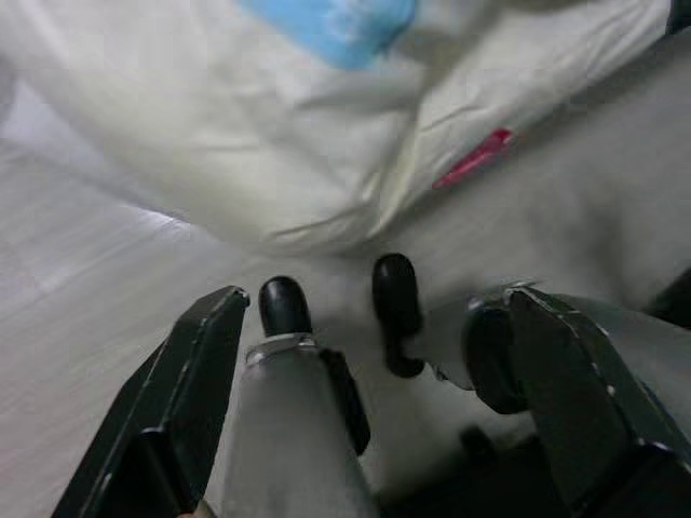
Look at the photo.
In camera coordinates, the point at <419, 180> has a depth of 10.1 in.
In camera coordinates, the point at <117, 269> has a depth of 24.0 in.
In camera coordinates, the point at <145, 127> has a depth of 7.3 in.
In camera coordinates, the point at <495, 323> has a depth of 12.4 in.
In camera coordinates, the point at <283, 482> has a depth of 6.8 in.
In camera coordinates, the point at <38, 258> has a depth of 23.2 in.
